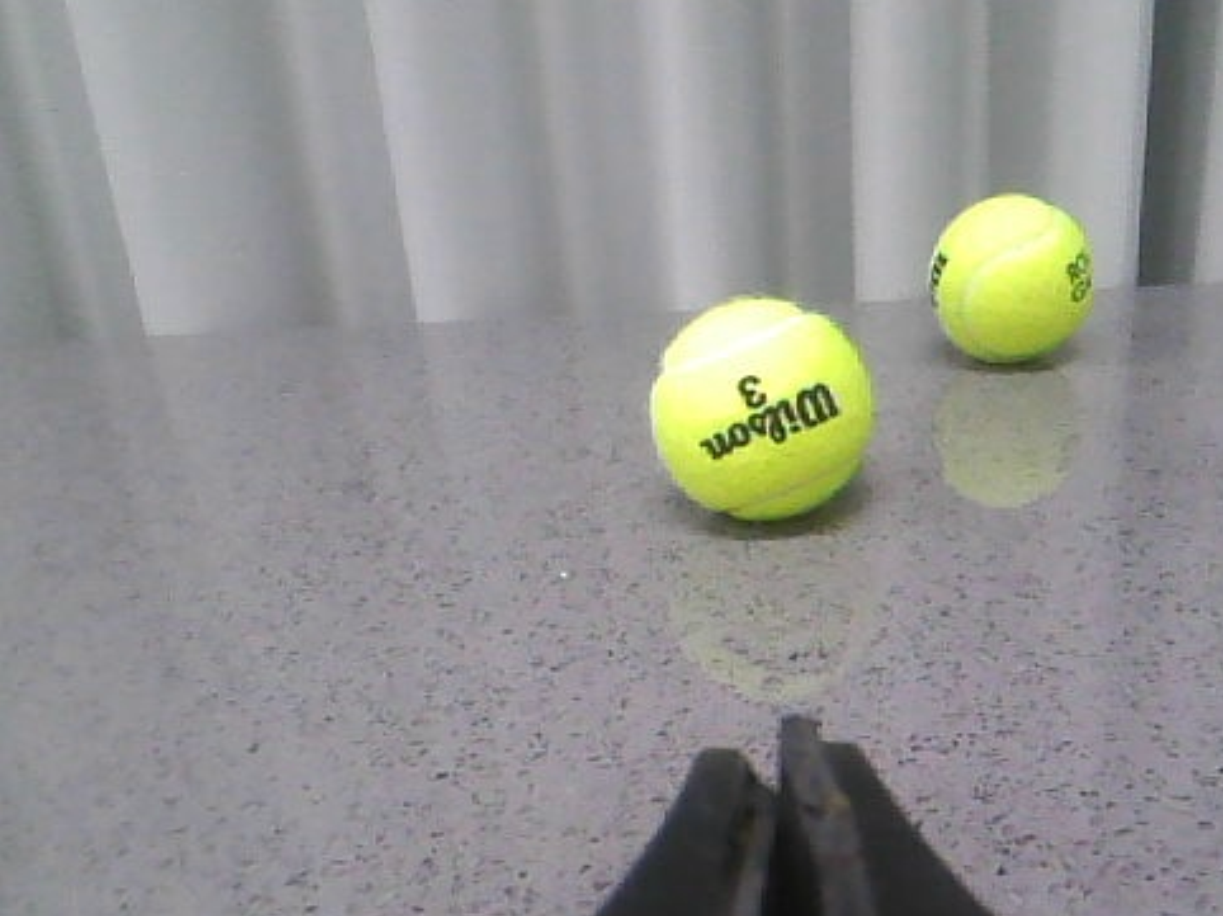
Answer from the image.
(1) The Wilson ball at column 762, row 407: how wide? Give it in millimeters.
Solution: around 66 millimeters
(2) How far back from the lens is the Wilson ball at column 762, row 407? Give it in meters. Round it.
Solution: around 0.35 meters
